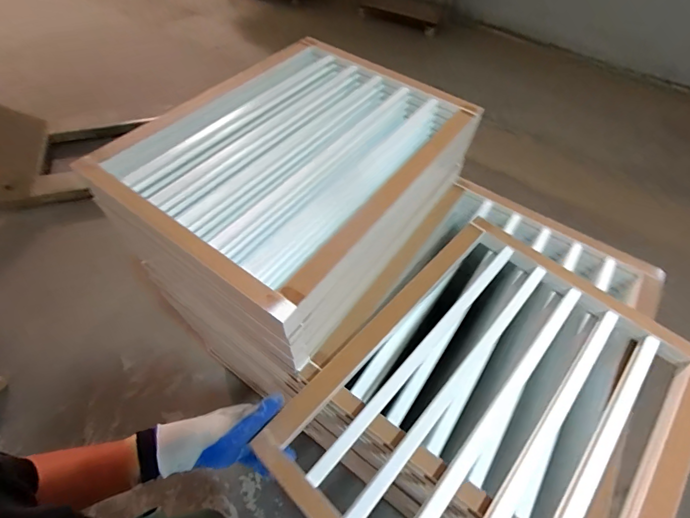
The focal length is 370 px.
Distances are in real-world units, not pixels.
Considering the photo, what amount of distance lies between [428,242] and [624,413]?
44.1 cm

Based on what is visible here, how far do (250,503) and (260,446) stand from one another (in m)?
1.022

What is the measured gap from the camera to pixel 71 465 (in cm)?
41.3

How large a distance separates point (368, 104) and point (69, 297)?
1.815 m

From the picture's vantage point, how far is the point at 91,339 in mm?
1700

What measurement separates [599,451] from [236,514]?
123.7 cm

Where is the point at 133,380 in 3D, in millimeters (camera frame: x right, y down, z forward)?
(-946, 543, 1636)

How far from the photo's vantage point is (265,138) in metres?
0.722

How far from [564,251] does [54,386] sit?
6.886ft

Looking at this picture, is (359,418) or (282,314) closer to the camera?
(282,314)

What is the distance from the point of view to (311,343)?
584mm

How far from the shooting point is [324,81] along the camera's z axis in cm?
85.5

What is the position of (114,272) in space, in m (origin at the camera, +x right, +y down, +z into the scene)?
(-1.119, 0.064, 1.775)

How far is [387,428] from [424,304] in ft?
0.802

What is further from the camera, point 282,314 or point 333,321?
point 333,321

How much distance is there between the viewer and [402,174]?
0.614 metres

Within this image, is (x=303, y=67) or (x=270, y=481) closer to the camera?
(x=303, y=67)

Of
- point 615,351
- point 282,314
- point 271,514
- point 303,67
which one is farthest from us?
point 271,514

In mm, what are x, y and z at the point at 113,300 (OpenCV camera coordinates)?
(-1105, 197, 1746)

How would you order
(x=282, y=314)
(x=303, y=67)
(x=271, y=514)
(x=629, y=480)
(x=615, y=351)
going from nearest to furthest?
(x=282, y=314) → (x=629, y=480) → (x=615, y=351) → (x=303, y=67) → (x=271, y=514)

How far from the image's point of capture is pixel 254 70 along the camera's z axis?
859mm

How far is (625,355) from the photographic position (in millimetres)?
652

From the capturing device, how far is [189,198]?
64.0cm
